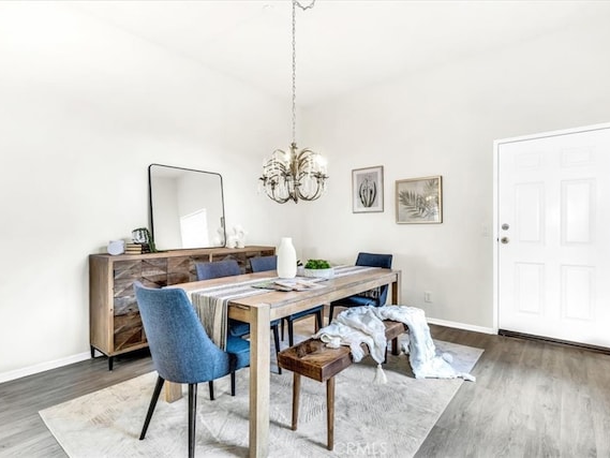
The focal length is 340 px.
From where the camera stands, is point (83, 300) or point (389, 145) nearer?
point (83, 300)

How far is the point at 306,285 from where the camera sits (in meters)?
2.20

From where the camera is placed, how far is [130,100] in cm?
325

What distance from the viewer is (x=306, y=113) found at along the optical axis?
207 inches

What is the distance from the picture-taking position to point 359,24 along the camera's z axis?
3.16 metres

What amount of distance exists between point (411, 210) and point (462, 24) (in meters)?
1.97

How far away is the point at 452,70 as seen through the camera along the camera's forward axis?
390 cm

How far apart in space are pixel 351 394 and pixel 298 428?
53 centimetres

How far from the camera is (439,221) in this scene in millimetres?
3987

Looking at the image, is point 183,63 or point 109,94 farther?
point 183,63

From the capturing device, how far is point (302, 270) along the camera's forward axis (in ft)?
8.92

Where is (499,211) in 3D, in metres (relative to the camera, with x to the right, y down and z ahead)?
(2.03, -0.18, 3.62)

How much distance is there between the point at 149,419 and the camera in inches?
70.0

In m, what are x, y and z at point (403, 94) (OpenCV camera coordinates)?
(1.22, -1.67, 4.26)

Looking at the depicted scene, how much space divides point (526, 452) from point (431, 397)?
597mm

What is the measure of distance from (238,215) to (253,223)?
28 centimetres

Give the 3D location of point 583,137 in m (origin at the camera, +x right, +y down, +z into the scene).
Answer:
(2.56, -0.84, 3.19)

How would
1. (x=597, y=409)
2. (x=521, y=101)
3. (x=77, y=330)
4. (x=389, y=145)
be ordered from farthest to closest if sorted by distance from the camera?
(x=389, y=145)
(x=521, y=101)
(x=77, y=330)
(x=597, y=409)

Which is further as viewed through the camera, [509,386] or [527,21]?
[527,21]

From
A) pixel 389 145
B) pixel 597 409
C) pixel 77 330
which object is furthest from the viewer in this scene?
pixel 389 145

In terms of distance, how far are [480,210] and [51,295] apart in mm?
4174

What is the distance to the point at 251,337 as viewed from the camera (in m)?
1.67

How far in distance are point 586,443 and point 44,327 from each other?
3.72 m
